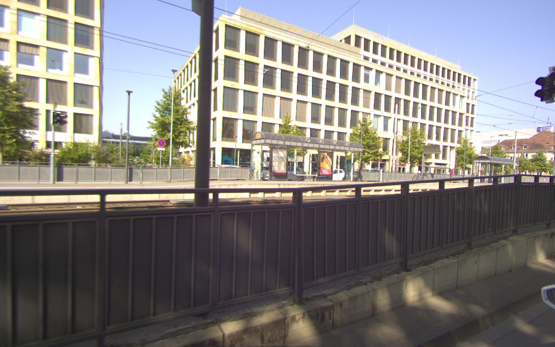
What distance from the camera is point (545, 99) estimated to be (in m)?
6.55

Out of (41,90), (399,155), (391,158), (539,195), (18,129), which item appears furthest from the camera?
(399,155)

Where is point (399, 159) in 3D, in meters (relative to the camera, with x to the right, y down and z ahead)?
(19.60, -2.60, 46.56)

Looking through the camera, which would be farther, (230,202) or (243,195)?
(243,195)

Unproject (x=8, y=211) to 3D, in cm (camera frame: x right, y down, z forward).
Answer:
(-736, 94, 772)

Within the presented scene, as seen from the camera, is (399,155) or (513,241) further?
(399,155)

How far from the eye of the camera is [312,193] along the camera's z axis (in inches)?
627

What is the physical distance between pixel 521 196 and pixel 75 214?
10108 millimetres

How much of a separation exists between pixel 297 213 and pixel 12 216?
7227 millimetres

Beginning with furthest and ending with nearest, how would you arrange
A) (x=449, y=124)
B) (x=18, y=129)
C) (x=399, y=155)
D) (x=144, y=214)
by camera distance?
1. (x=449, y=124)
2. (x=399, y=155)
3. (x=18, y=129)
4. (x=144, y=214)

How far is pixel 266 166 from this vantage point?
19143 millimetres

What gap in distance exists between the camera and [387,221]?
301cm

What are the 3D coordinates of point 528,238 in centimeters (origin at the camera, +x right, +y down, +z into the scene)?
(410, 99, 469)

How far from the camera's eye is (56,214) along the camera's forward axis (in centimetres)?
773

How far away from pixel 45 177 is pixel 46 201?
5.31 m

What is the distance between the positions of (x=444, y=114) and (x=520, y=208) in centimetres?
6650

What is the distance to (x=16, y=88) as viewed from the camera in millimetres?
21194

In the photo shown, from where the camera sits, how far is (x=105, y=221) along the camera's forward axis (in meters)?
4.70

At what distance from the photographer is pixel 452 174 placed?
3120 cm

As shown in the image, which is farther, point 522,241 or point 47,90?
point 47,90

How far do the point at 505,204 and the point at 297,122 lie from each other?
3811cm

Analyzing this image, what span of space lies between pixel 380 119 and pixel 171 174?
43.5 meters

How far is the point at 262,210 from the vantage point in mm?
6008
